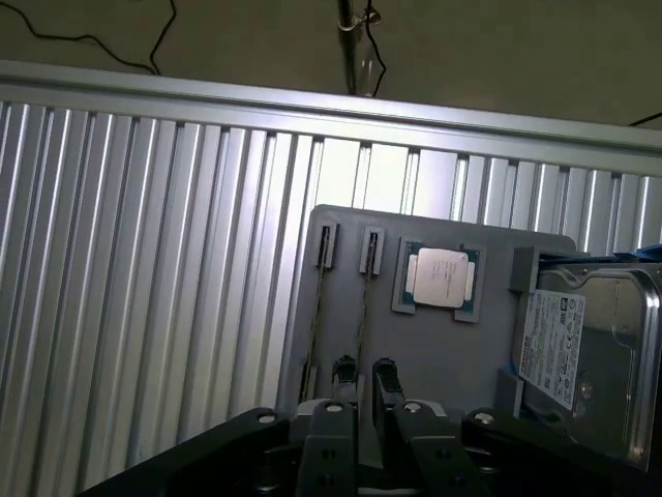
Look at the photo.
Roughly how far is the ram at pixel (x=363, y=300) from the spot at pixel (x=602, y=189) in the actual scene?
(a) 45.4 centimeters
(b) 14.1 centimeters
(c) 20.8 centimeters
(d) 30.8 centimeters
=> c
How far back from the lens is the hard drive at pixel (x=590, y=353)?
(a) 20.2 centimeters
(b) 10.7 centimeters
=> a
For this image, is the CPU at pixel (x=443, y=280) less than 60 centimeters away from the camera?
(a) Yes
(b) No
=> a
